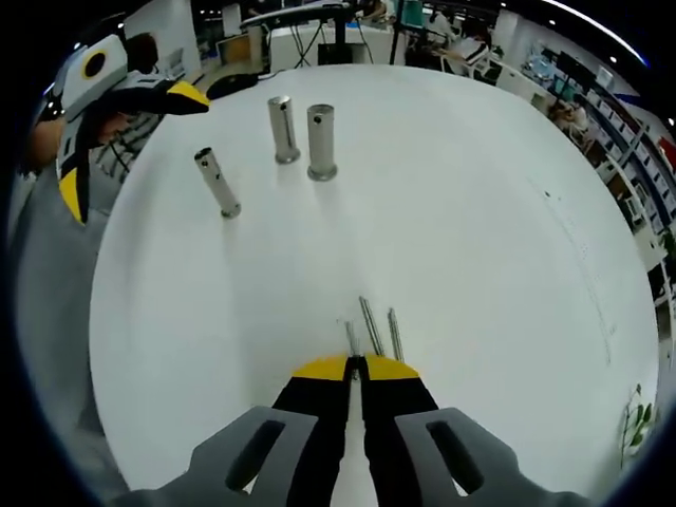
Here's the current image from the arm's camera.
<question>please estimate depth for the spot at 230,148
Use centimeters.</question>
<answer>That's 21.2 cm.</answer>
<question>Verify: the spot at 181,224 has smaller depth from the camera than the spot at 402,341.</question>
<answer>No.</answer>
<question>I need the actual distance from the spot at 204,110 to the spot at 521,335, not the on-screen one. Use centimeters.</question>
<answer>I get 30.9 cm.</answer>
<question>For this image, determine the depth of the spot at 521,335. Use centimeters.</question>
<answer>The camera is 13.0 cm from the spot at 521,335.</answer>
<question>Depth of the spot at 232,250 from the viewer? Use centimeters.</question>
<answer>Maybe 15.2 cm.</answer>
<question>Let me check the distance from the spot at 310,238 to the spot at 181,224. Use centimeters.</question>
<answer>approx 12.6 cm</answer>
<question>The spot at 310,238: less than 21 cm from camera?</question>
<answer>Yes.</answer>
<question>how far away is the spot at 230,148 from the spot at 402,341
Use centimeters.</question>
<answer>Somewhere around 26.1 cm.</answer>
